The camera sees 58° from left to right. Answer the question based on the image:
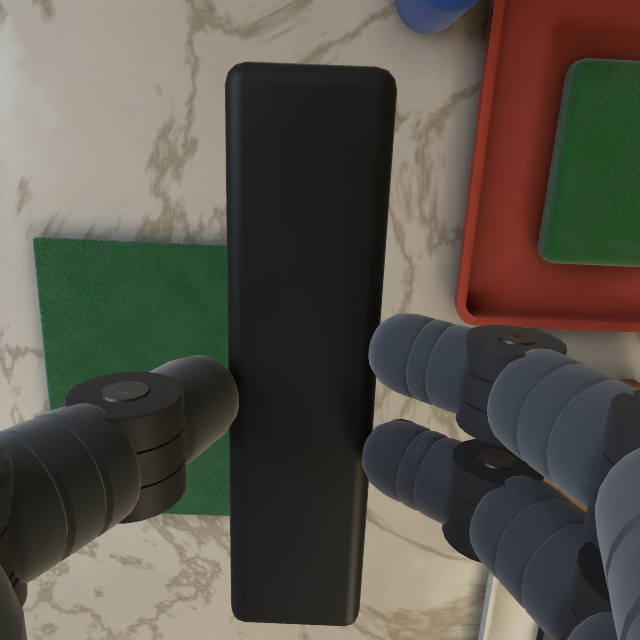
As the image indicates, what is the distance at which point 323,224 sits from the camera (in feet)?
0.451

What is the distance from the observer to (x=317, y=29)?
22.33 inches

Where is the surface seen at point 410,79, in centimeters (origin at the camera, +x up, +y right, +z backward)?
(24.4, 9.2, -58.2)

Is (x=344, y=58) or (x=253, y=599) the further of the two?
(x=344, y=58)

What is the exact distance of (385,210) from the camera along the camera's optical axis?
0.454 ft

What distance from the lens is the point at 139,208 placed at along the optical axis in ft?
2.023

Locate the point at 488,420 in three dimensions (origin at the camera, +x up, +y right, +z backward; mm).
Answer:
(-21, 35, -120)

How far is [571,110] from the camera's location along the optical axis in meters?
0.557

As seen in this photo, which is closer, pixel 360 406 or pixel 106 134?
pixel 360 406

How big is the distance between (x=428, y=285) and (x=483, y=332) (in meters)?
0.525

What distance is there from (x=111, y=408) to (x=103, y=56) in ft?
1.849

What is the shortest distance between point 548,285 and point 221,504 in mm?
466

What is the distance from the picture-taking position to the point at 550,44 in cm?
56.8

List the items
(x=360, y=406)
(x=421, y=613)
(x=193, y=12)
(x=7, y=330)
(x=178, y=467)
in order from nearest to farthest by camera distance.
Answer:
(x=178, y=467) → (x=360, y=406) → (x=193, y=12) → (x=7, y=330) → (x=421, y=613)

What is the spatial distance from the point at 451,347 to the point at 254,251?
52 millimetres

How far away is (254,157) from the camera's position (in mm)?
133

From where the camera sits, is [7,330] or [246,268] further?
[7,330]

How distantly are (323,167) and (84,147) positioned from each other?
0.544m

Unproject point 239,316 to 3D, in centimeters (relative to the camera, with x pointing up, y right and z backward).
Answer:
(0.1, -2.0, -14.5)

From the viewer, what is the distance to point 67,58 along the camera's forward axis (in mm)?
572

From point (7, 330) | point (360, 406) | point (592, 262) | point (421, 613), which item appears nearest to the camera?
point (360, 406)

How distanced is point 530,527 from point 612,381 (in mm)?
34

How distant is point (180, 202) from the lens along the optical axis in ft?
2.019
